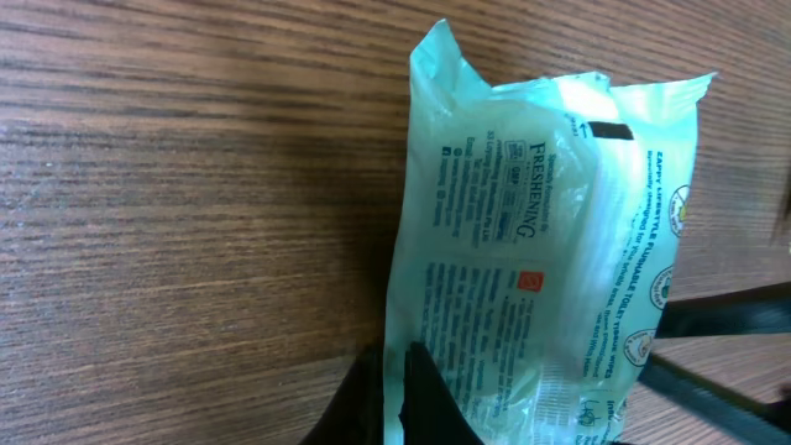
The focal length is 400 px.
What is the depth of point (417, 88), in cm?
8.7
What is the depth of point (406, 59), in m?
0.095
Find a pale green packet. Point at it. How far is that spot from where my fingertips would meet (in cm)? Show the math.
Where the fingertips would meet: at (392, 365), depth: about 9.5 cm
Pale green packet: at (550, 160), depth: about 8.3 cm
Forward = object depth - fingertip depth = 8.3 - 9.5 = -1.2 cm
Right of the fingertips: about 3.3 cm
Down from the fingertips: about -4.7 cm
Straight-line distance = sqrt(forward^2 + right^2 + down^2) = sqrt((-1.2)^2 + 3.3^2 + (-4.7)^2) = 5.9 cm
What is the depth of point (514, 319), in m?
0.094
